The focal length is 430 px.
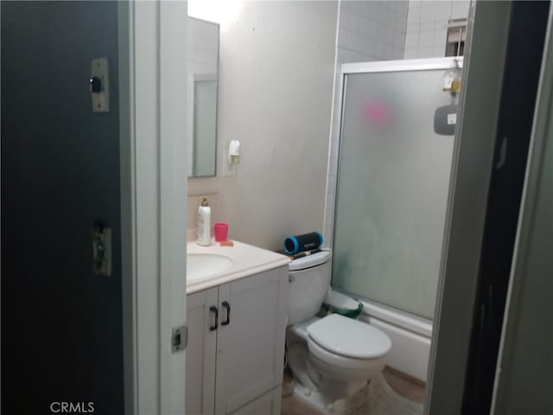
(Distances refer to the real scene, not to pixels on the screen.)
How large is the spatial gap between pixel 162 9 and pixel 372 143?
73.3 inches

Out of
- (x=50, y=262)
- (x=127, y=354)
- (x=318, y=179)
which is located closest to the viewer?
(x=127, y=354)

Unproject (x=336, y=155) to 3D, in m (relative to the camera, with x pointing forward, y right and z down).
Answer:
(2.65, 0.37, -0.32)

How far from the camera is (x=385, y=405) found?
2.12 meters

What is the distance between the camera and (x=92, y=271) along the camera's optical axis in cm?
100

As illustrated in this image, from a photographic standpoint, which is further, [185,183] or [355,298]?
[355,298]

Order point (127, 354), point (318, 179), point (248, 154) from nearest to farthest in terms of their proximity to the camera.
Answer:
point (127, 354), point (248, 154), point (318, 179)

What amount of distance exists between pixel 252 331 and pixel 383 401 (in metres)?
0.90

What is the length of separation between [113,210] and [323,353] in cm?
136

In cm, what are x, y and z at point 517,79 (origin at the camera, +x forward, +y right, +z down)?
(37, 20, -11)

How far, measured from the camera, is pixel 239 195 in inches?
85.2

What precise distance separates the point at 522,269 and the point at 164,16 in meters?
0.72

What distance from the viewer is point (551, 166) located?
0.37 meters

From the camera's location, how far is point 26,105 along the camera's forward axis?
45.3 inches

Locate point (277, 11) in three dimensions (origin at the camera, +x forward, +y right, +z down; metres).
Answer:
(2.13, 0.01, -0.96)

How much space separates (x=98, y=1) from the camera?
86 centimetres

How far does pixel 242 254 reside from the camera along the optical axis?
6.00 ft

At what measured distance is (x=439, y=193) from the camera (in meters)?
2.27

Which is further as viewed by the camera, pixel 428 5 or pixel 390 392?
pixel 428 5

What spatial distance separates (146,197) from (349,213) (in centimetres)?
192

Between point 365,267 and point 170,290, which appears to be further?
point 365,267

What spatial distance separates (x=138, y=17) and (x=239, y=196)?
4.67 ft

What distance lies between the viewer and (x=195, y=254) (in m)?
1.82
